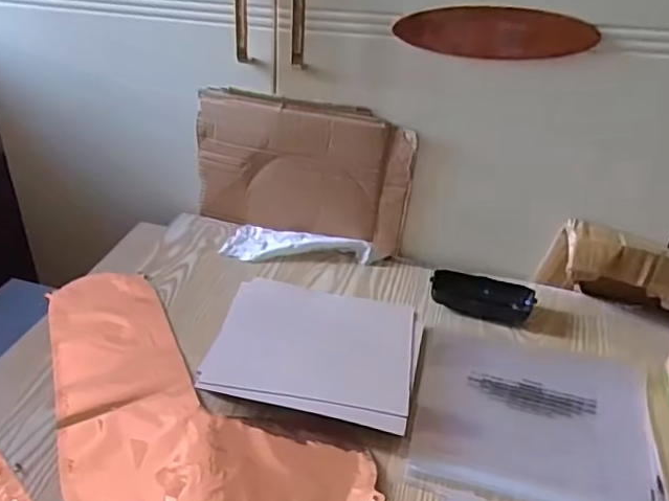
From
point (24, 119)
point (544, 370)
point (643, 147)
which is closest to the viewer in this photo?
point (544, 370)

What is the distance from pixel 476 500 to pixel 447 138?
1.340ft

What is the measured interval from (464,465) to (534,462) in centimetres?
6.2

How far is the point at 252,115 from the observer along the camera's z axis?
2.540ft

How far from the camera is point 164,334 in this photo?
64.6 centimetres

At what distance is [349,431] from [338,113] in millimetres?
381

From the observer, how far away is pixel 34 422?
1.714 ft

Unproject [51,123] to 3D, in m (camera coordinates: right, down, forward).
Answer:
(-0.507, -0.228, 1.066)

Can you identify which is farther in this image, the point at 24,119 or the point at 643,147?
the point at 24,119

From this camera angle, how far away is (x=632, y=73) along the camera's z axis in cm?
67.5

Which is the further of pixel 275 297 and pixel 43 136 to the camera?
pixel 43 136

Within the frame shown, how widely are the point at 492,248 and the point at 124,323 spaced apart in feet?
1.49

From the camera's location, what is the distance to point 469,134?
73.3 cm

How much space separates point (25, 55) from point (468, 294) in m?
0.80

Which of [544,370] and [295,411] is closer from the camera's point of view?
[295,411]

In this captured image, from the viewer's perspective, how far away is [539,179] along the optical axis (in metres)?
0.75

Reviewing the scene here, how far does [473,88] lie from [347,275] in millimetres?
254

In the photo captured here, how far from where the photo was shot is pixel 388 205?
0.79 metres

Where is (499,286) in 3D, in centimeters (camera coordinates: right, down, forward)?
(18.9, 4.3, 74.0)

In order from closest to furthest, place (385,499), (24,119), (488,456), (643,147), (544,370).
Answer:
(385,499)
(488,456)
(544,370)
(643,147)
(24,119)

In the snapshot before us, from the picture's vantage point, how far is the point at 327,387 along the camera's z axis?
23.04 inches

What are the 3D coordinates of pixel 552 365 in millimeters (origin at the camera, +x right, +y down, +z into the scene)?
(218, 119, 648)

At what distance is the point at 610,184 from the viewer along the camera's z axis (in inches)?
28.75
